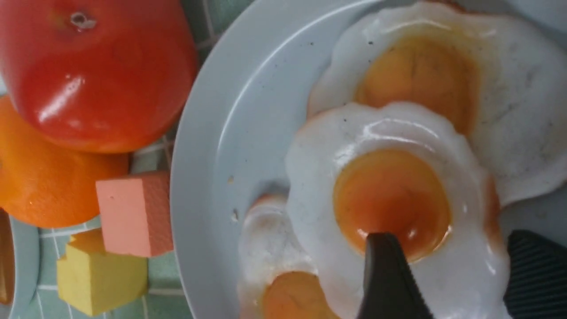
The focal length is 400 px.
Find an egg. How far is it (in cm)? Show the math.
Location: (386, 174)
Edges: (288, 214), (499, 209)
Size in the image = √((499 − 288)² + (214 − 209)²) = 211 px
Actual size ≈ 6.5 cm
Distance = focal length × actual size ÷ size in the image = 400 × 6.5 ÷ 211 = 12.3 cm
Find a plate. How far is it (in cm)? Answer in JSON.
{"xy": [242, 118], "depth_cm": 17.2}
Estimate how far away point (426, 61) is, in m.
0.120
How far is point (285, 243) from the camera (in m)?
0.167
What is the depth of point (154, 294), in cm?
23.5
